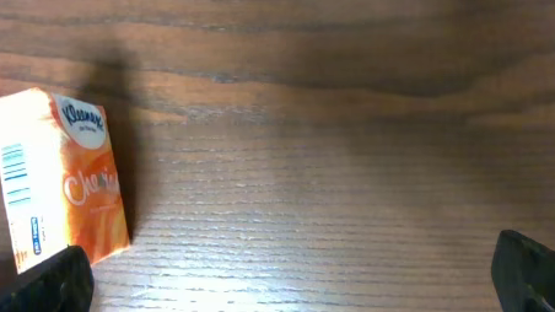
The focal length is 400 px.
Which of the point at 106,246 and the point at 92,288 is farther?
the point at 106,246

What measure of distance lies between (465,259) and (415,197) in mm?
37

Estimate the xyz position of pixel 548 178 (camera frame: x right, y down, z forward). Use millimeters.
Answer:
(129, 11, 187)

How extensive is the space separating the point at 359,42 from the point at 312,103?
0.039 m

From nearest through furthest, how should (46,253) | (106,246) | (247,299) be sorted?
(46,253)
(106,246)
(247,299)

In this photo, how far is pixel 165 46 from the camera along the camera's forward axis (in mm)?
204

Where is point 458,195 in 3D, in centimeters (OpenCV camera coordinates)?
(8.7, 1.9, 19.1)

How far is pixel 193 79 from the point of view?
0.664ft

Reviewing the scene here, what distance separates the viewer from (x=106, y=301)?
204 millimetres

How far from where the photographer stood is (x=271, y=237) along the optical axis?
0.198 m

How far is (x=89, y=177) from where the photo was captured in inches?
6.74

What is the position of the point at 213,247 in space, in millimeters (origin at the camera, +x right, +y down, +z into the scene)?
(-32, 45, 200)

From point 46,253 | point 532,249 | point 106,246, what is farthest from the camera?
point 106,246

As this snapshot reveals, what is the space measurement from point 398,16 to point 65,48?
0.571 ft

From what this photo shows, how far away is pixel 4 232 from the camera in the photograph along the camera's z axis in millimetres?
209

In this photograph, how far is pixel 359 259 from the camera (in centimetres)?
19.4

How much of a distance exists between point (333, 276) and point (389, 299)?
28mm

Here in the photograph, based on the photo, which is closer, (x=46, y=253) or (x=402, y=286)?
(x=46, y=253)

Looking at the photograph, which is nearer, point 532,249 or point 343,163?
point 532,249

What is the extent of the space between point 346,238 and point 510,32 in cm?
12.9

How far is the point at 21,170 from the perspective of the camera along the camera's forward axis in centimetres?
15.4

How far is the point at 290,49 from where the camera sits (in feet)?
0.651

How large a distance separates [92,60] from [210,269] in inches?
4.87
